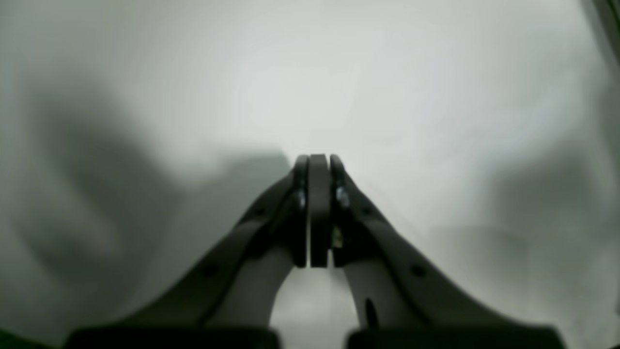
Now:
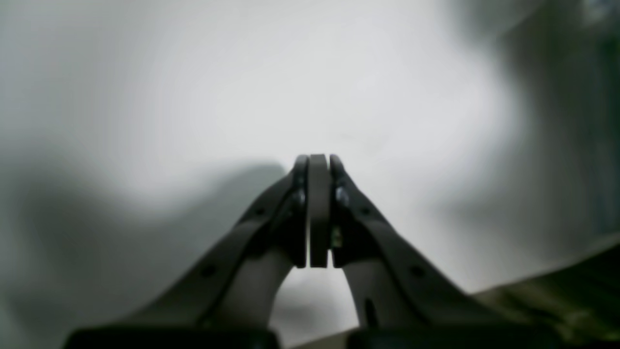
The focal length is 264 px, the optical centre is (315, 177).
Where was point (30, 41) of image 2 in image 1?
[157, 29]
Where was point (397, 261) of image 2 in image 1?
on the gripper
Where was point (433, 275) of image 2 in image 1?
on the gripper
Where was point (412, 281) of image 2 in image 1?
on the gripper
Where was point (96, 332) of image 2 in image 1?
on the gripper
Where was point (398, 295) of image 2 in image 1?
on the gripper
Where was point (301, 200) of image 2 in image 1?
on the gripper
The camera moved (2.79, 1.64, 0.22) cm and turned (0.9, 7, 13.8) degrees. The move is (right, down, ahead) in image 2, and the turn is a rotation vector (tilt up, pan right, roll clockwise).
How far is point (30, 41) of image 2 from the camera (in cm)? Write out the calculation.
In image 1: (157, 29)
Lens distortion: too large to triangulate
Depth by eye ≈ 14.6 cm
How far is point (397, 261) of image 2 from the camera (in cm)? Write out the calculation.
In image 1: it moves with the camera, so can't triangulate
Depth by eye ≈ 6.5 cm
